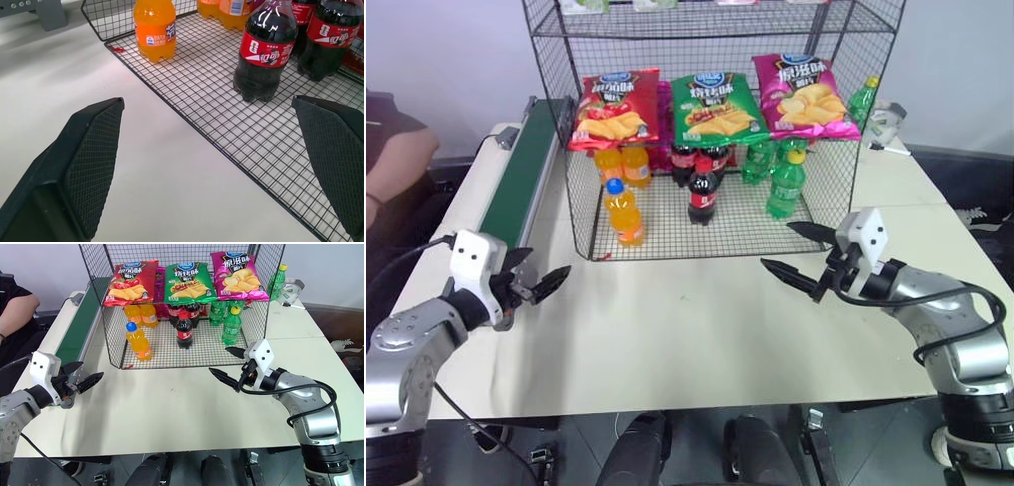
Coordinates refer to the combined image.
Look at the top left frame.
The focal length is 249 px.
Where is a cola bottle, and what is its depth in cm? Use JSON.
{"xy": [265, 42], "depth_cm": 28.4}
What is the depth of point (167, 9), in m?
0.349
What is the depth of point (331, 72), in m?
0.377
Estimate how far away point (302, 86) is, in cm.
37.1
